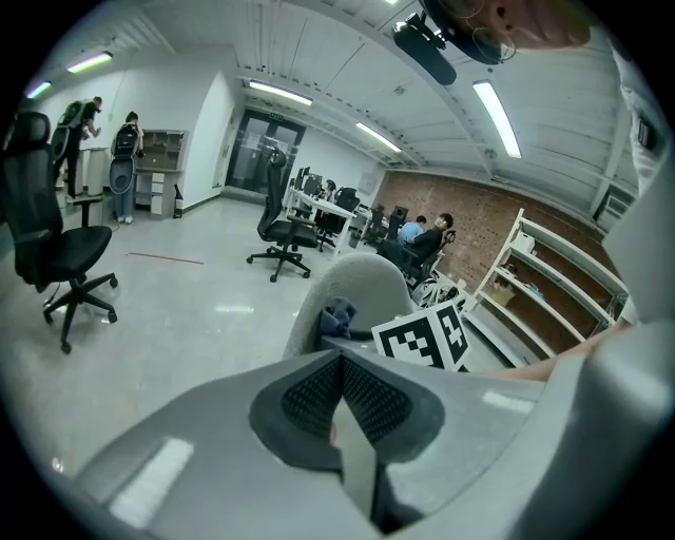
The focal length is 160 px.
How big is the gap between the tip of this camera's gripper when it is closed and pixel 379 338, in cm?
5.5

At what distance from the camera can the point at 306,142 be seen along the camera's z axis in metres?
3.877

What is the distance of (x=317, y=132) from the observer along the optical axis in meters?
3.794

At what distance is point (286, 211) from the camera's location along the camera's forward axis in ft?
13.665

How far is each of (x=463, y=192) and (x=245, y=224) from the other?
4.407 m

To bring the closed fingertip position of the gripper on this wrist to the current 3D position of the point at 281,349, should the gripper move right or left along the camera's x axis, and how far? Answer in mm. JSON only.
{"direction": "left", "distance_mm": 355}

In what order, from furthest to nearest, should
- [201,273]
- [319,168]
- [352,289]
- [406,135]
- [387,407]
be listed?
[319,168], [406,135], [201,273], [352,289], [387,407]

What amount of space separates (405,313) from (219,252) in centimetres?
179.7

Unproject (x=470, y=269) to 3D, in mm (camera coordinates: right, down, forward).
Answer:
(2542, -34, 2571)

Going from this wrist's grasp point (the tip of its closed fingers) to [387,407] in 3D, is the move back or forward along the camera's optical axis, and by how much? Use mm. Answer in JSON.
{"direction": "back", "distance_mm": 43}

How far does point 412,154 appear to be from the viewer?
11.106 ft

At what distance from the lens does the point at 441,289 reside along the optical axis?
2.620 m

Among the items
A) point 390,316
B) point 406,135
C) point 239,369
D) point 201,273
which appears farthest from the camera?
point 406,135

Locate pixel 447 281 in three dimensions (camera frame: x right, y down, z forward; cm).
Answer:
(221.9, 20.2, 289.7)

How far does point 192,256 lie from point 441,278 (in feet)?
12.885

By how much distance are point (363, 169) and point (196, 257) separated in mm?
5238

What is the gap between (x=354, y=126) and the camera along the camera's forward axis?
10.639 ft

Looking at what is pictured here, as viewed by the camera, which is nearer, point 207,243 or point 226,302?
point 226,302

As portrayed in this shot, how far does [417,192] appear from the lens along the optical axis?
3.875 metres

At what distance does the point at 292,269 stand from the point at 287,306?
1.957ft

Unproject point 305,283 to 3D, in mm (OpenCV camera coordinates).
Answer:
(-339, 121, 1583)

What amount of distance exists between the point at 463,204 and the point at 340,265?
3.920m

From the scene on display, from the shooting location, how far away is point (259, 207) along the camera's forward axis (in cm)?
379.3

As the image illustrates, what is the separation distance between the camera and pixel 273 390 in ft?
0.217

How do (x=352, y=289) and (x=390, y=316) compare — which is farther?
(x=390, y=316)

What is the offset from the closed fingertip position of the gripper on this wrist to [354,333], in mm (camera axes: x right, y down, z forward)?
(18, 49, 140)

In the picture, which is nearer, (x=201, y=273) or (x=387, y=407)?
(x=387, y=407)
